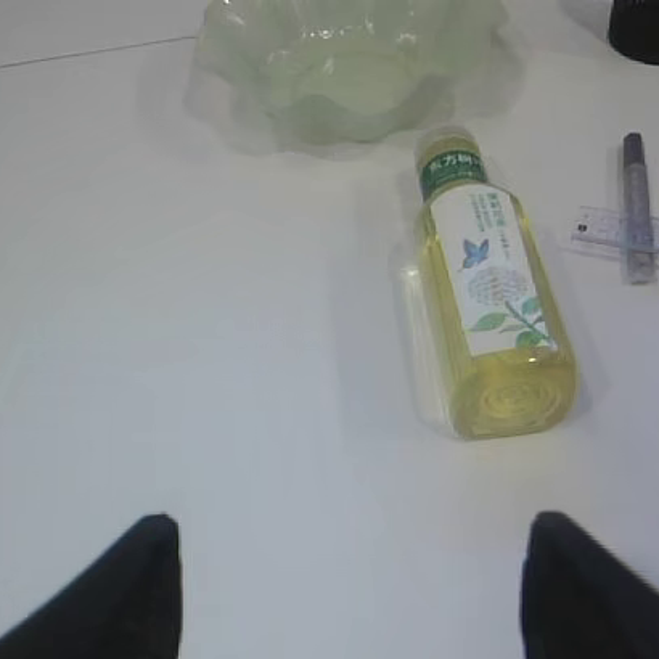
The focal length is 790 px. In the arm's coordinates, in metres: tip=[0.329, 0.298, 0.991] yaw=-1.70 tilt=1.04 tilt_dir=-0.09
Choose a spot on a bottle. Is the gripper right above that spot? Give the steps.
Bottle: pixel (499, 330)
Going straight down, the gripper lands: below the image
Offset right in the image ≈ 0.063 m
Offset up in the image ≈ 0.195 m
Image right, in the arm's axes = (cos(yaw), sin(yaw)) = (cos(-1.70), sin(-1.70)) = (-0.129, -0.992)
Image up, in the arm's axes = (-sin(yaw), cos(yaw)) = (0.992, -0.129)
Move = offset right * image right + offset up * image up = 0.063 * (-0.129, -0.992) + 0.195 * (0.992, -0.129) = (0.185, -0.088) m
Target = tip + move = (0.329, 0.298) + (0.185, -0.088) = (0.514, 0.210) m
Distance to move = sqrt(0.185^2 + (-0.088)^2) = 0.205 m
Lined up (within 0.02 m)? 0.205 >= 0.02, so no
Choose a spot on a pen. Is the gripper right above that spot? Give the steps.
Pen: pixel (642, 266)
Going straight down, the gripper lands: below the image
Offset right in the image ≈ 0.163 m
Offset up in the image ≈ 0.284 m
Image right, in the arm's axes = (cos(yaw), sin(yaw)) = (cos(-1.70), sin(-1.70)) = (-0.129, -0.992)
Image up, in the arm's axes = (-sin(yaw), cos(yaw)) = (0.992, -0.129)
Move = offset right * image right + offset up * image up = 0.163 * (-0.129, -0.992) + 0.284 * (0.992, -0.129) = (0.261, -0.198) m
Target = tip + move = (0.329, 0.298) + (0.261, -0.198) = (0.590, 0.100) m
Distance to move = sqrt(0.261^2 + (-0.198)^2) = 0.328 m
Lined up (within 0.02 m)? 0.328 >= 0.02, so no
